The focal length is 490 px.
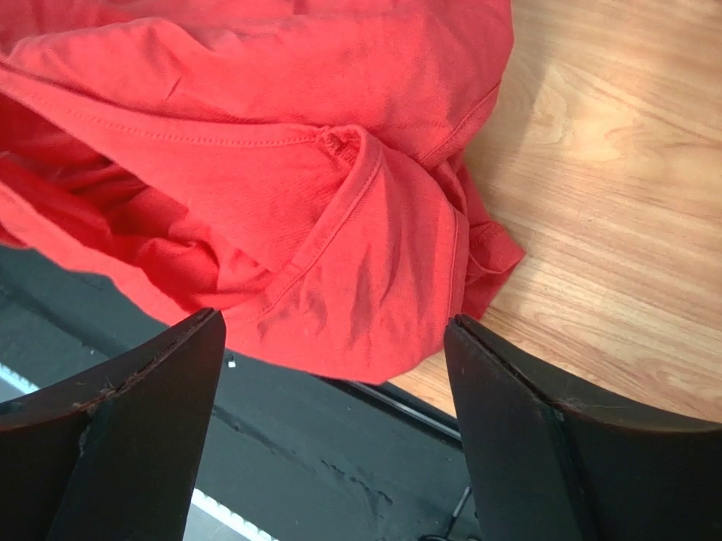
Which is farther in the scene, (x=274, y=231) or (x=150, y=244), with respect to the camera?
(x=150, y=244)

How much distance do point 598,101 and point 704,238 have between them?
0.085 m

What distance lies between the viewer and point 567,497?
0.236 feet

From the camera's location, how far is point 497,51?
207mm

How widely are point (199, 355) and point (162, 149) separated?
0.121m

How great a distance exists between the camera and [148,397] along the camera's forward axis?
92mm

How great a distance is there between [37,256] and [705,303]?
1.428 feet

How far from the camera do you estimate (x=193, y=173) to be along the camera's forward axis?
217mm

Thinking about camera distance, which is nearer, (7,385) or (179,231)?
(179,231)

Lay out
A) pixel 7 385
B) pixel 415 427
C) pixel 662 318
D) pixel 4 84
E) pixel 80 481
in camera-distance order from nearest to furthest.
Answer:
pixel 80 481, pixel 4 84, pixel 662 318, pixel 415 427, pixel 7 385

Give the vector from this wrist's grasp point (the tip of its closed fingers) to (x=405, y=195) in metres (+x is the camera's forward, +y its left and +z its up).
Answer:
(0.062, -0.028, 0.049)

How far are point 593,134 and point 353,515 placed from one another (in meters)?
0.261

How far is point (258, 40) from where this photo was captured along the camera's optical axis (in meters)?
0.202

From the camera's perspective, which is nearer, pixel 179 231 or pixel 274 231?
pixel 274 231

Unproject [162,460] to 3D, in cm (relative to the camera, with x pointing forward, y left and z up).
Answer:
(9.9, 4.2, -4.0)

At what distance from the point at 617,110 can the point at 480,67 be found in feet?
0.302

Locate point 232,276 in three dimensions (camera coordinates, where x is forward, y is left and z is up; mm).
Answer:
(250, 68, -3)

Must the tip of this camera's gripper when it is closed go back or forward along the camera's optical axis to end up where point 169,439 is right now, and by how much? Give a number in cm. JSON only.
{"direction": "back", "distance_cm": 4.5}

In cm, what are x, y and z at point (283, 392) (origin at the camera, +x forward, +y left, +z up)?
(31.1, 5.1, -7.9)

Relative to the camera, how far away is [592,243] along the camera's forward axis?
25.8cm

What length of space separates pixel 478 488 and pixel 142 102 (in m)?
0.195

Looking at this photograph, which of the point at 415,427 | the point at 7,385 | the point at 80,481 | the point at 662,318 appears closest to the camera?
the point at 80,481

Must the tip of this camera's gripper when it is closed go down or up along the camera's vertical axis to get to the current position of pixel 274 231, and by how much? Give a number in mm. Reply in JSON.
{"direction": "up", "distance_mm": 34}

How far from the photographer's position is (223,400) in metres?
0.322

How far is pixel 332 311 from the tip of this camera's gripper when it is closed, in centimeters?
7.4

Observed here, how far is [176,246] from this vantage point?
26.8 centimetres

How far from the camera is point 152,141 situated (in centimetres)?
20.6
